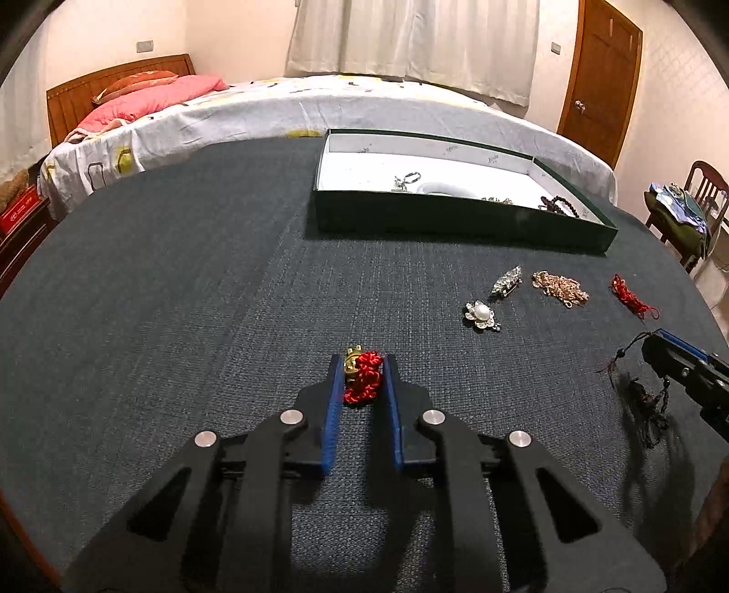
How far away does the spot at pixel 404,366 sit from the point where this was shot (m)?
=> It's 0.134 meters away.
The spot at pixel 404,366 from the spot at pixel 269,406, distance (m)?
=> ~0.067 meters
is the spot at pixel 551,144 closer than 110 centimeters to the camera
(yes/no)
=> yes
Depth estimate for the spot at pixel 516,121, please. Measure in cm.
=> Somewhere near 46.8 centimeters.
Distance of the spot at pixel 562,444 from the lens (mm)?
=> I'd estimate 101 millimeters.
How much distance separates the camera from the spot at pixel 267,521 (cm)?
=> 4.0 centimeters, roughly.
